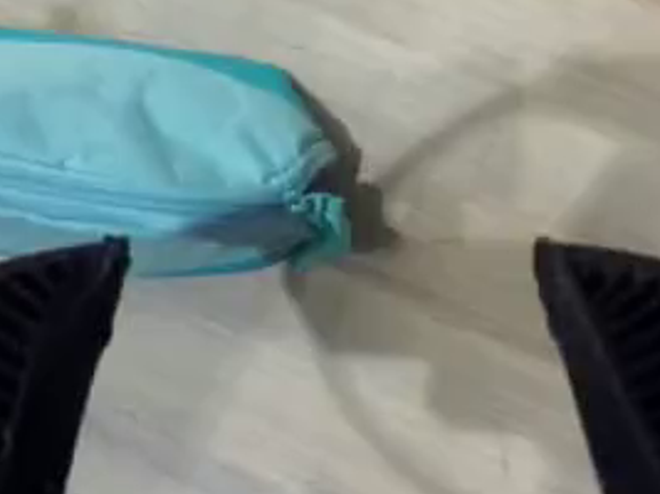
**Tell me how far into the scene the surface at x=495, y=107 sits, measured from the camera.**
0.339 m

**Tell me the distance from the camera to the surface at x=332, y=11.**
0.346 m

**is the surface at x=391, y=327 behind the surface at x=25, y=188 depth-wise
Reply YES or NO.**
YES

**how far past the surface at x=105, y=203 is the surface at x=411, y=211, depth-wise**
0.067 m

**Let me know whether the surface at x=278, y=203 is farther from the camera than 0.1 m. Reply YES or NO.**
YES

